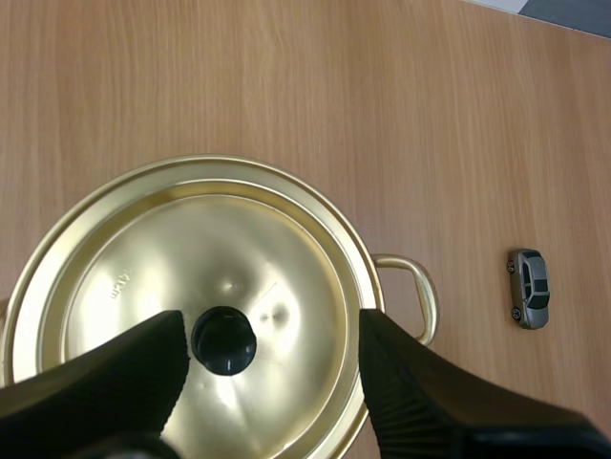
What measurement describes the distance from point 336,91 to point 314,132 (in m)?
0.041

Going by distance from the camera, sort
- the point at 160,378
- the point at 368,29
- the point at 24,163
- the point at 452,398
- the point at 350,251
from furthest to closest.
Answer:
the point at 368,29 → the point at 24,163 → the point at 350,251 → the point at 160,378 → the point at 452,398

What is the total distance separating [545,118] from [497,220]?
0.130 metres

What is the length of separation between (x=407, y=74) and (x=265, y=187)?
20.3 cm

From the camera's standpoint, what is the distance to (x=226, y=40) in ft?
0.881

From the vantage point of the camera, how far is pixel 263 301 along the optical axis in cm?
18.1

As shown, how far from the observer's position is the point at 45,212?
21.6cm

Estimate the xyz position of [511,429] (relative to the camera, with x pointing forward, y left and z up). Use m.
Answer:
(0.050, -0.027, -0.027)

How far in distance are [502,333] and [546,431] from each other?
0.295 meters

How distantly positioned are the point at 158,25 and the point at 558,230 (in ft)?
1.245

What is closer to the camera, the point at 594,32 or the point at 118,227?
the point at 118,227

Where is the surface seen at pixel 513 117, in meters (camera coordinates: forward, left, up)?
(0.352, -0.192, 0.106)

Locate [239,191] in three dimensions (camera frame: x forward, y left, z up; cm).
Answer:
(18.4, 3.6, 1.8)

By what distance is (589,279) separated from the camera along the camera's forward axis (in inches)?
13.86

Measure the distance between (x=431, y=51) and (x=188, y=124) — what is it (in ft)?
0.737

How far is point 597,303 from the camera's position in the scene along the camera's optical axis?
0.350m

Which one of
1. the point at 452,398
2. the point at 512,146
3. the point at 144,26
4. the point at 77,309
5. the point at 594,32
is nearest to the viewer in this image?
the point at 452,398

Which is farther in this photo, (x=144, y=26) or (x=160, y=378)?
(x=144, y=26)

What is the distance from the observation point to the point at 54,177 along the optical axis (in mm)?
220

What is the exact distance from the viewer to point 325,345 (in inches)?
7.37

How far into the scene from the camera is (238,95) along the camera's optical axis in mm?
265

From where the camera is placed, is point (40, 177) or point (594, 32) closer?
point (40, 177)

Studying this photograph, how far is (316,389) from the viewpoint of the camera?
0.183 metres
